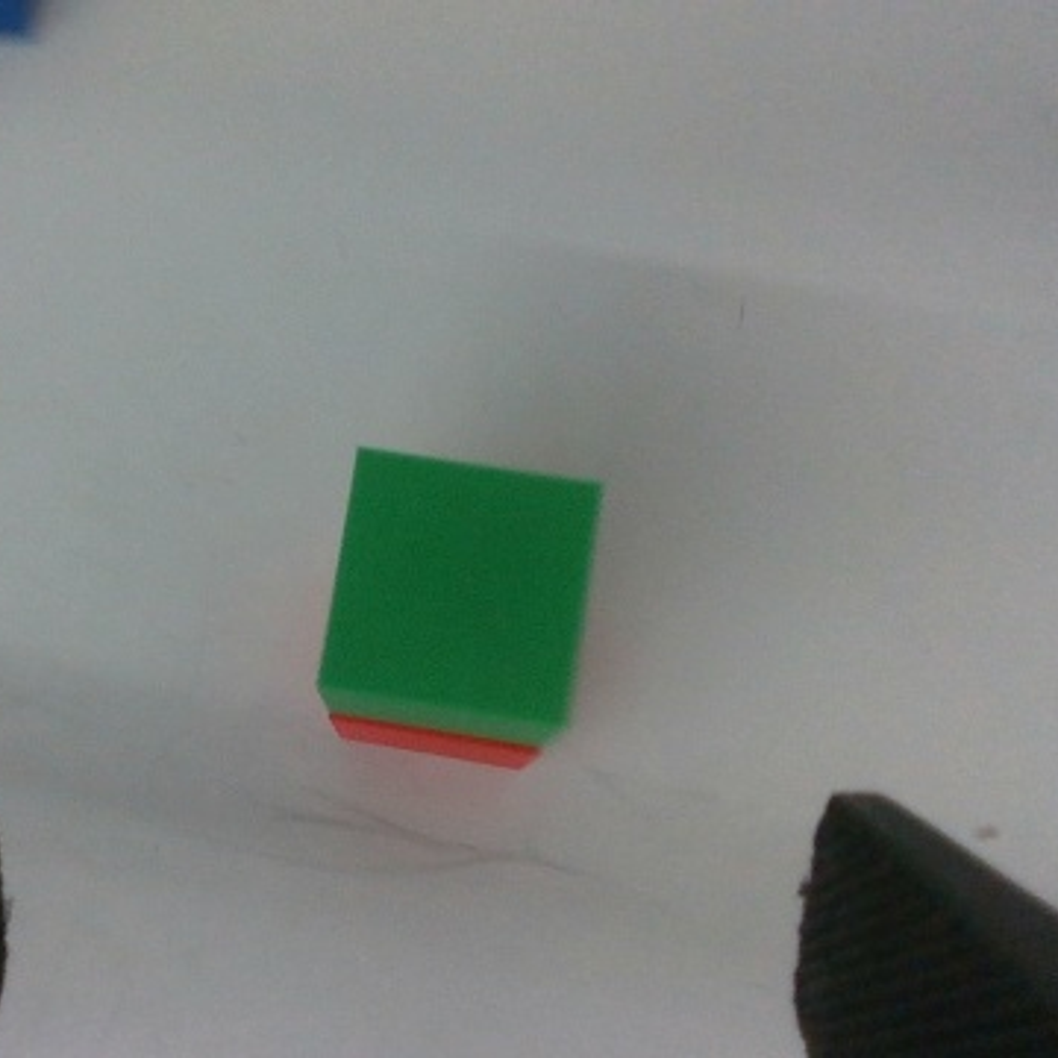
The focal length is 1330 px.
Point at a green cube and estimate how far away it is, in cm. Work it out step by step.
Location: (465, 553)
Opposite edges: (337, 579), (583, 618)
Apparent size = sqrt((583 - 337)**2 + (618 - 579)**2) = 249 px
Physical size ~ 5.0 cm
Depth = focal length * physical size / apparent size = 1330 * 5.0 / 249 = 26.7 cm
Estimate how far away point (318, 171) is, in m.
0.408
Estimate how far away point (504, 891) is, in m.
0.353
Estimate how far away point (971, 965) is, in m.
0.091
